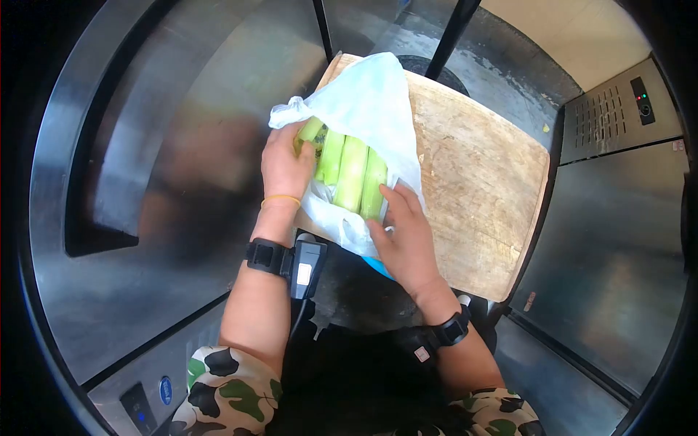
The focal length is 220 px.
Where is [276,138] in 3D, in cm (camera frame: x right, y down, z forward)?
(-10.6, -11.1, 26.4)

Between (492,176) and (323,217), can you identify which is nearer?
(323,217)

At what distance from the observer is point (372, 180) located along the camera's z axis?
318 millimetres

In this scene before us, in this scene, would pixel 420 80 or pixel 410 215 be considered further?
pixel 420 80

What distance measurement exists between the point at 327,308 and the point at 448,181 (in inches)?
22.87

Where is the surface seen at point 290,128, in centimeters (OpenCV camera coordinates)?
(-8.9, -12.4, 26.6)

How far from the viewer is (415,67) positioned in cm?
65.5

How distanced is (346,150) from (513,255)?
14.15 inches

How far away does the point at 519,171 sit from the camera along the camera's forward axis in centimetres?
33.9

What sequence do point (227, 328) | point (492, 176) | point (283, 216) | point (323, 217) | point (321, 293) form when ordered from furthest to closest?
point (321, 293) → point (492, 176) → point (323, 217) → point (283, 216) → point (227, 328)

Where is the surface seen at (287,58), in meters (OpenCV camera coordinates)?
(-0.131, -0.304, 0.315)

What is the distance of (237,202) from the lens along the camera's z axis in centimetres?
35.4

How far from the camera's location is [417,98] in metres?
0.337

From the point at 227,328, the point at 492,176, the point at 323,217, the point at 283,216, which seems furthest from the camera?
the point at 492,176

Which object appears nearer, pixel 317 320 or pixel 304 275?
pixel 304 275

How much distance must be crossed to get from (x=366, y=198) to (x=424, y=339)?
209 mm

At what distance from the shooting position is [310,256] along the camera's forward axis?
243 mm

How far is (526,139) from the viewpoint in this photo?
0.330 metres

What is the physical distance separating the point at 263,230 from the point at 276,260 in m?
0.037

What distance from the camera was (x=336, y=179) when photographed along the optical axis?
12.72 inches

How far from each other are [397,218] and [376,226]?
34 mm

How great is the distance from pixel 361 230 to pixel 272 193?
0.421 feet

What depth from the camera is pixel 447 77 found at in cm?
65.2
